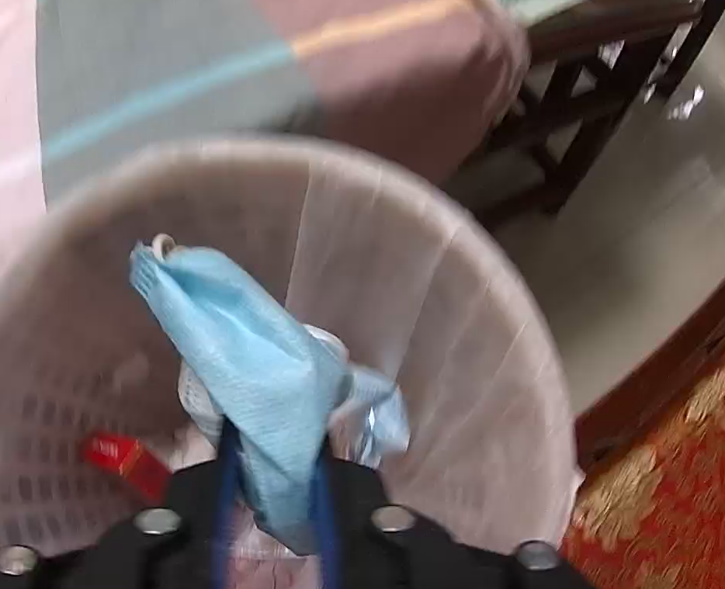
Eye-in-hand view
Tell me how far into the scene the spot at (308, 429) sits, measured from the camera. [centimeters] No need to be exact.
~10 cm
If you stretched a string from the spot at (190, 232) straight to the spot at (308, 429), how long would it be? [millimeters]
~161 mm
